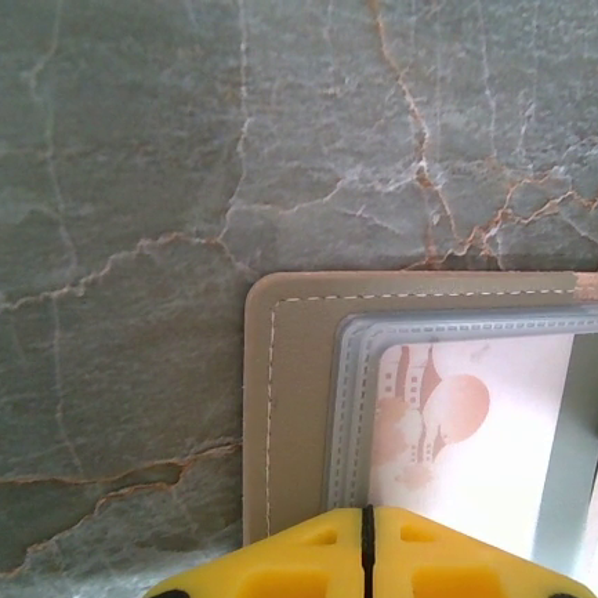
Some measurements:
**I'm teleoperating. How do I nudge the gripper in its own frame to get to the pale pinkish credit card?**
Right by 0.7 in; up by 0.8 in; forward by 0.4 in

